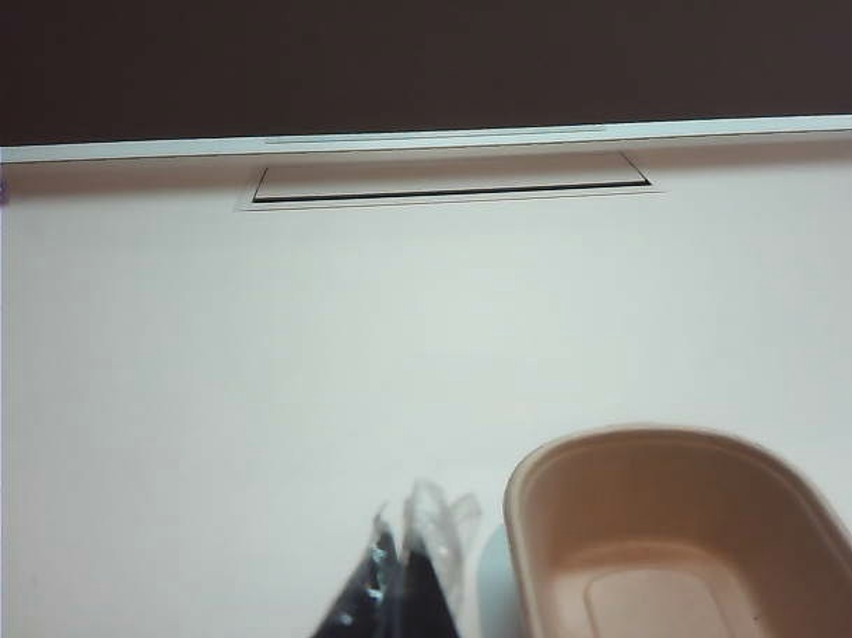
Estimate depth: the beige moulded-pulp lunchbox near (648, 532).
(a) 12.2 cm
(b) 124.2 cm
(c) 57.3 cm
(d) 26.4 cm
(d) 26.4 cm
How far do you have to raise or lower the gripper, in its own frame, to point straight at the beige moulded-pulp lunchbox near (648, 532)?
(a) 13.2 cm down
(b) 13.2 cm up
(a) 13.2 cm down
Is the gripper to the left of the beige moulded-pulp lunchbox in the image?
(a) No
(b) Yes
(b) Yes
